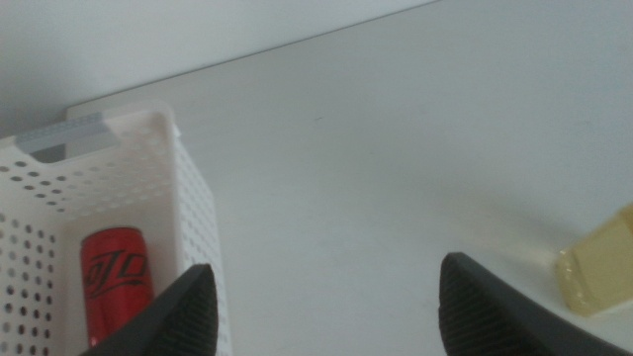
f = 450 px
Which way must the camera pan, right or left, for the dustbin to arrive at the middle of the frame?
left
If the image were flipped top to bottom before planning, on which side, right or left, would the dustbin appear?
left
